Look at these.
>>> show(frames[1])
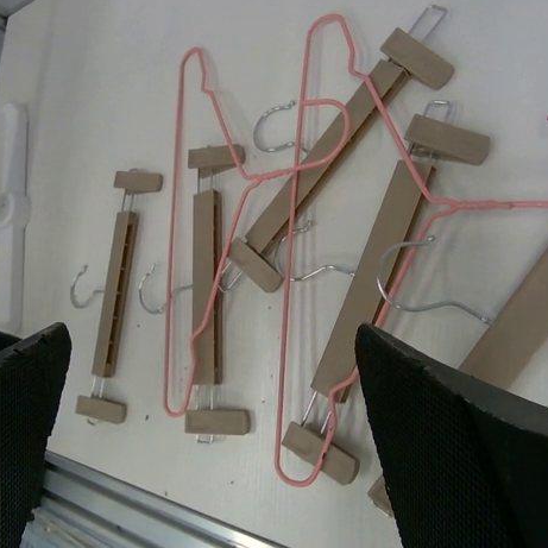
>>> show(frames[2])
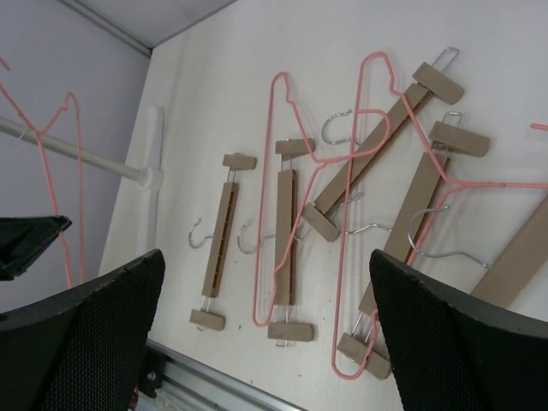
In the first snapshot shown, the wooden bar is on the left.
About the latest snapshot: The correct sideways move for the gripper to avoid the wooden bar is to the left.
